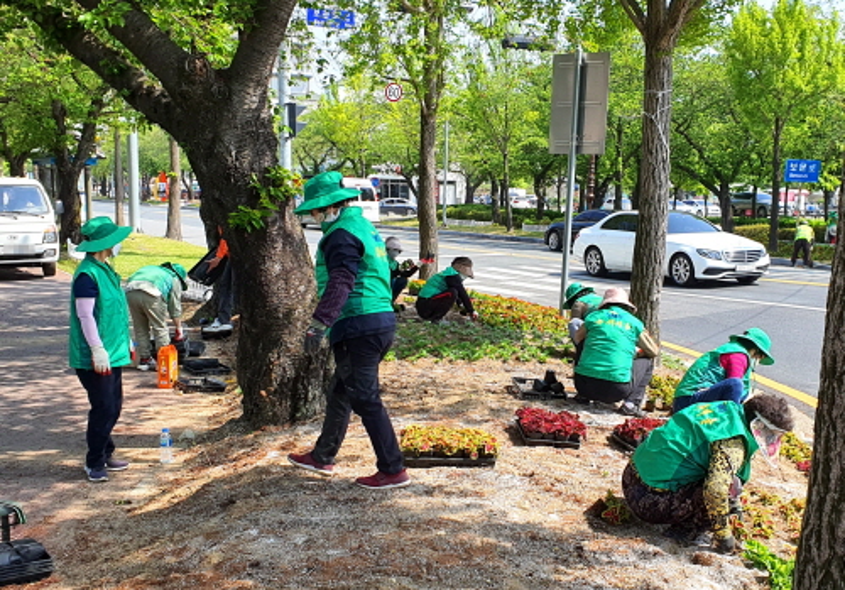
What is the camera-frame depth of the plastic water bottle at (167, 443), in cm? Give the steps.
Edge pixels: (166, 427), (166, 464)
Real span across the view ~ 26.9 cm
Span in pixels = 464 - 427 = 37 px
Focal length ~ 820 px
Depth = focal length * real span / span in pixels = 820 * 26.9 / 37 = 596.2 cm
